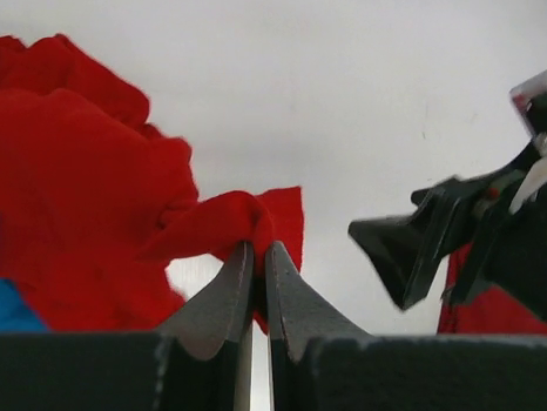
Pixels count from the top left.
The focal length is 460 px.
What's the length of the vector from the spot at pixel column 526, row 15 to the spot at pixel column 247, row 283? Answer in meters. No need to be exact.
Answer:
0.90
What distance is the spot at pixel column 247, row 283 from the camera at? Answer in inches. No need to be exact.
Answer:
4
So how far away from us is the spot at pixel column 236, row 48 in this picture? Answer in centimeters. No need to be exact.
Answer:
62
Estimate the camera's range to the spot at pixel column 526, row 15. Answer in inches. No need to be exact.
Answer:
32
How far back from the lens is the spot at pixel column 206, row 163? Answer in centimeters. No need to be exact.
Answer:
59
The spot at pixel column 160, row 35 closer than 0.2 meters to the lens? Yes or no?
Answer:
no
